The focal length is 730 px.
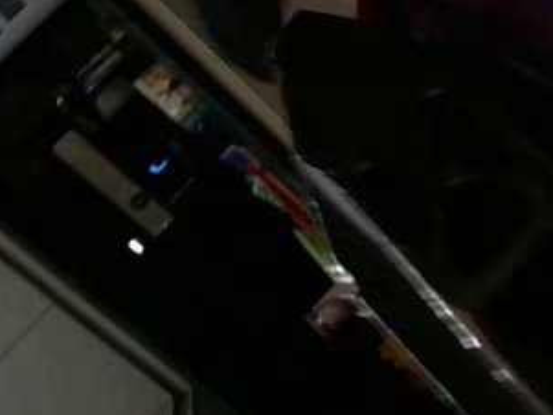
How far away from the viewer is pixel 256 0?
0.085 meters

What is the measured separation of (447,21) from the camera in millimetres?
75

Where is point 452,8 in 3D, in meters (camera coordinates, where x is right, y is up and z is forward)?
(0.019, 0.021, 0.075)

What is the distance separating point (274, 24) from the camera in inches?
3.14

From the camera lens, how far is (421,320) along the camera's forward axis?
0.064 meters

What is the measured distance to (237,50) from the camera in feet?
0.268

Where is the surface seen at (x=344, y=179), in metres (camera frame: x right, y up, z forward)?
(0.006, 0.002, 0.063)

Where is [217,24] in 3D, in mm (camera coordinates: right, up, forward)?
(-7, 22, 87)

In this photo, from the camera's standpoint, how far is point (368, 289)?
70 millimetres

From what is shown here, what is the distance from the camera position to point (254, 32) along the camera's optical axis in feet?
0.266

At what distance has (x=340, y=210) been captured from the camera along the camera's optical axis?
0.207 feet

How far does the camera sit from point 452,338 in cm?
6.1
